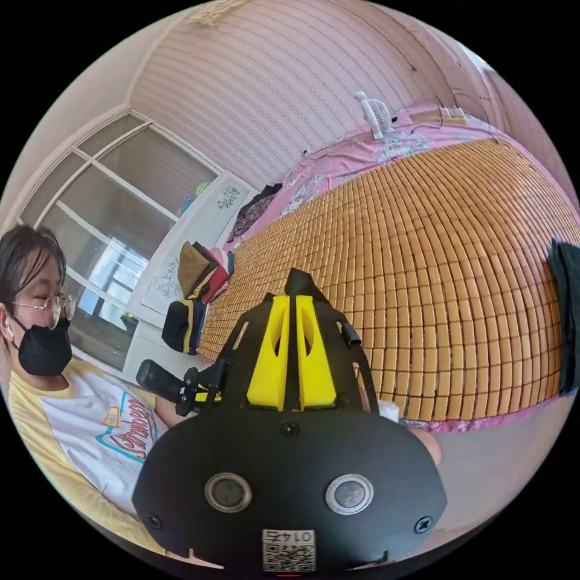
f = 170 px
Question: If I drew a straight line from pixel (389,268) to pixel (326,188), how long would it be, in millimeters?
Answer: about 680 mm

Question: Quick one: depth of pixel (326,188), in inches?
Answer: about 31.6 in

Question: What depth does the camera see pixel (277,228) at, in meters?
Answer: about 0.970 m

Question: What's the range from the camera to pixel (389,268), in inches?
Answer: about 14.5 in

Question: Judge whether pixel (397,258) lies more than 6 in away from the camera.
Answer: yes

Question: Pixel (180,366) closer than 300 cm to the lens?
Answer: yes

